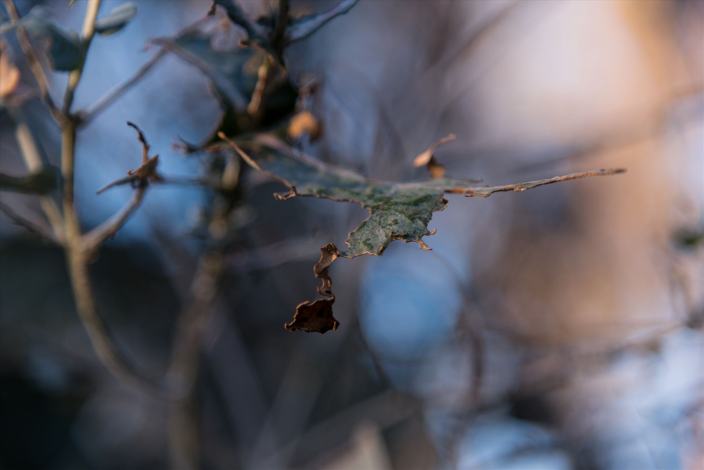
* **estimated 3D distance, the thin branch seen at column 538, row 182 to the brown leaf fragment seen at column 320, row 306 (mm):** 40
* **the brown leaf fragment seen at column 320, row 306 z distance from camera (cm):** 8
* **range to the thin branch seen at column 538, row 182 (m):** 0.08
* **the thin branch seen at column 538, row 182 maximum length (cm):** 3
